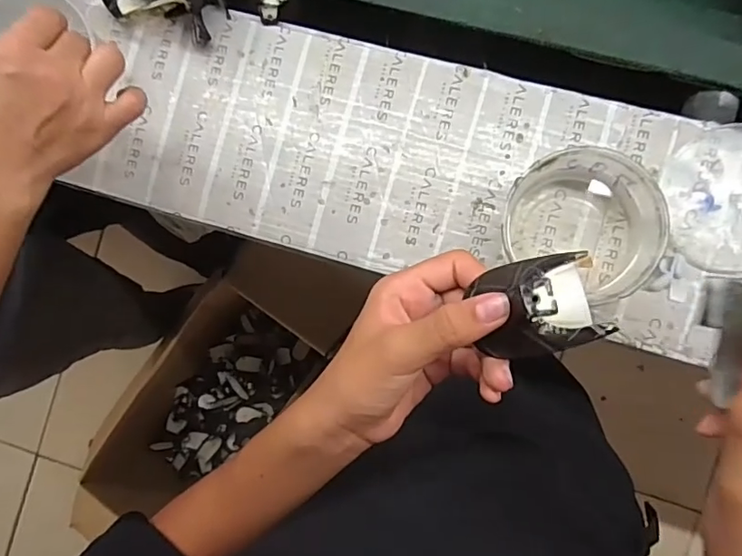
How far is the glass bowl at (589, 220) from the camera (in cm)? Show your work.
Endpoints: (501, 226), (669, 226)
True size ~ 13.3 cm
Size in pixels = 669 - 501 = 168 px
Focal length ~ 530 px
Distance from the camera = focal length * true size / size in pixels = 530 * 13.3 / 168 = 42.0 cm
